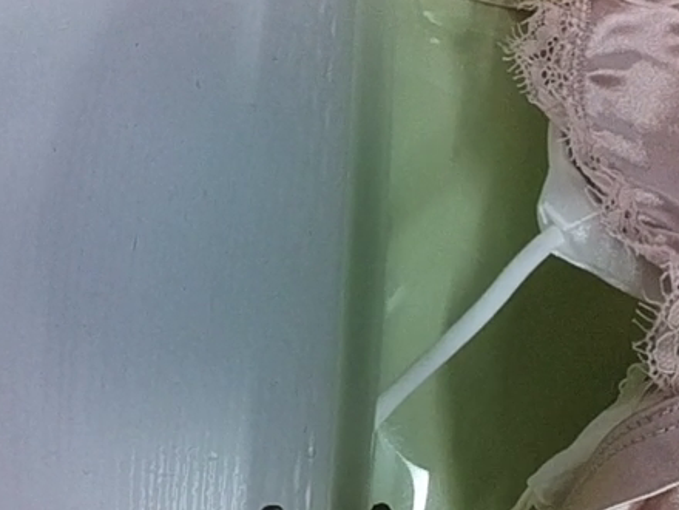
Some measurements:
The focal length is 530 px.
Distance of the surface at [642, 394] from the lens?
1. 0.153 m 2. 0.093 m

2.

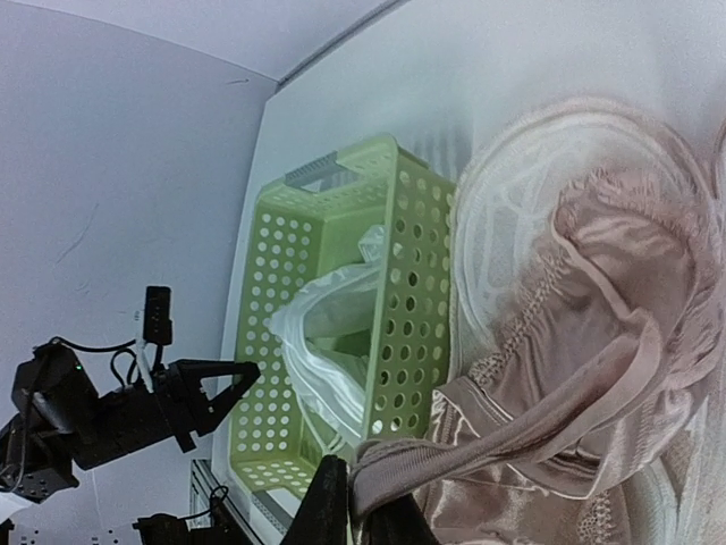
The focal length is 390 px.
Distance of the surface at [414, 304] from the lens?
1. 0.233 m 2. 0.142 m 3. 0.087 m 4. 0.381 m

1.

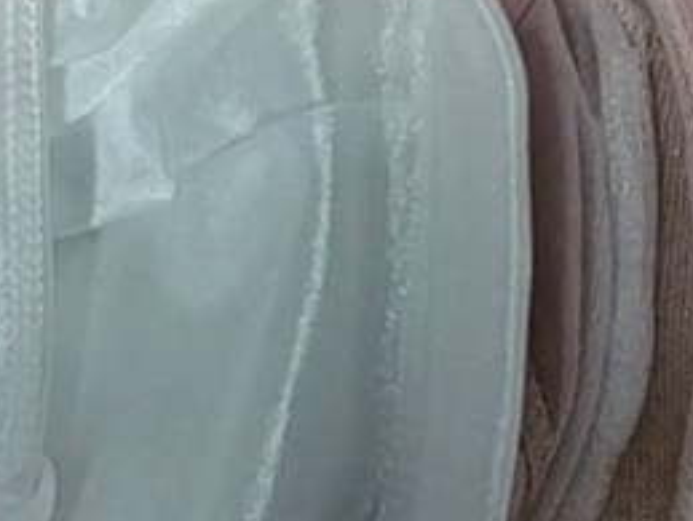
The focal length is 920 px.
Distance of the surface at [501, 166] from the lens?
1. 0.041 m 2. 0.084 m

2.

